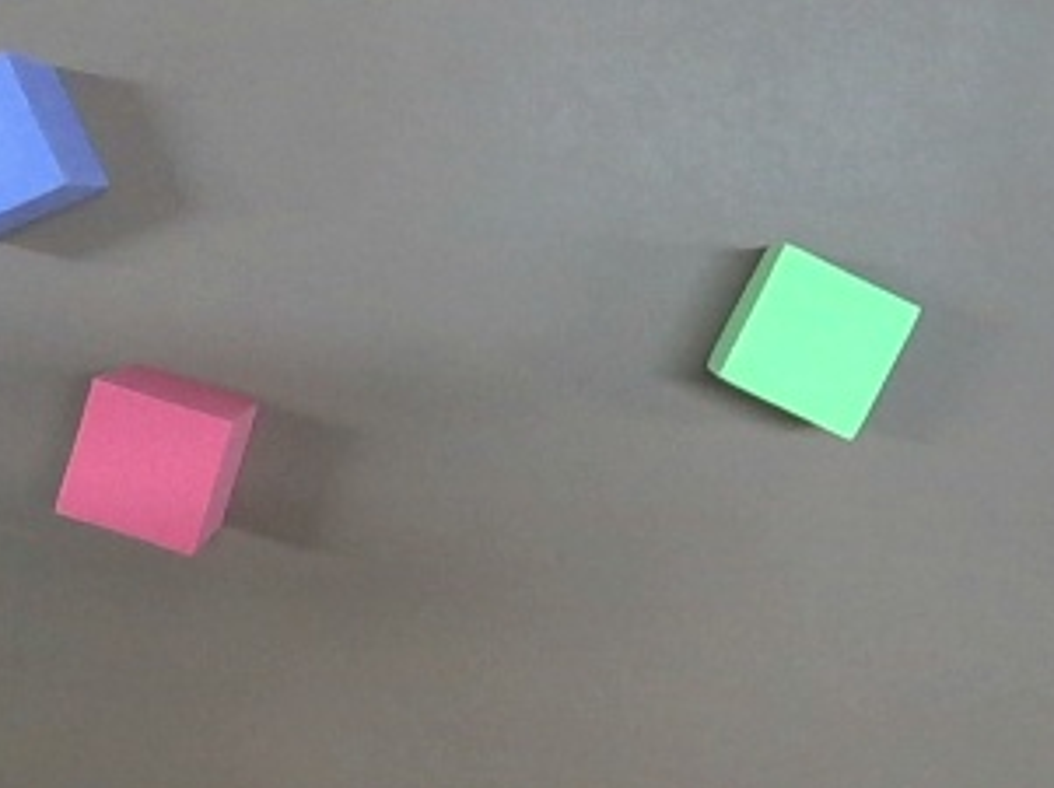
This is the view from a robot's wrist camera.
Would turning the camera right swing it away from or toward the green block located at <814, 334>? Toward
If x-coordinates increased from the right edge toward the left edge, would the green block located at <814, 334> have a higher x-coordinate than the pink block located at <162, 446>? No
